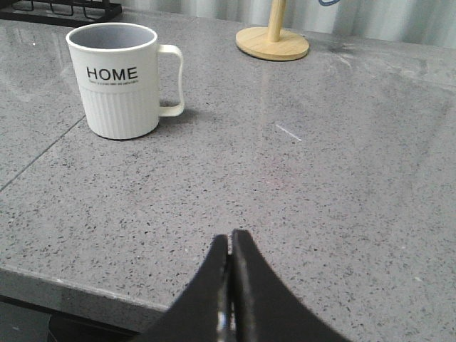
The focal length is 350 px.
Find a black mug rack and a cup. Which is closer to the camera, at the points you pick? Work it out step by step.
Black mug rack: pixel (73, 13), depth ≈ 67.9 cm
Cup: pixel (115, 55), depth ≈ 30.6 cm
Compare the depths: 30.6 < 67.9
Answer: cup
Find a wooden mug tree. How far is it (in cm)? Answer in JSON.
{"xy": [271, 43], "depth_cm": 59.6}
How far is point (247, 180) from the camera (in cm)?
32.6
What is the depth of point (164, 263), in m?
0.248
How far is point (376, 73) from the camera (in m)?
0.555
